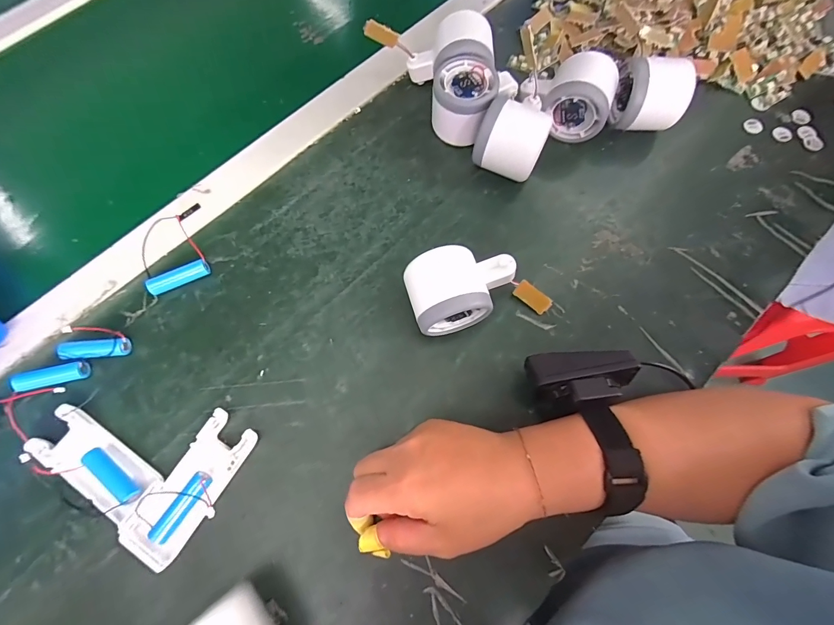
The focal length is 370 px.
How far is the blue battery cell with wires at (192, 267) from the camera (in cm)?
33.5
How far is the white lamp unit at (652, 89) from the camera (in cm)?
35.5
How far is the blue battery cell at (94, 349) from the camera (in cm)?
30.7
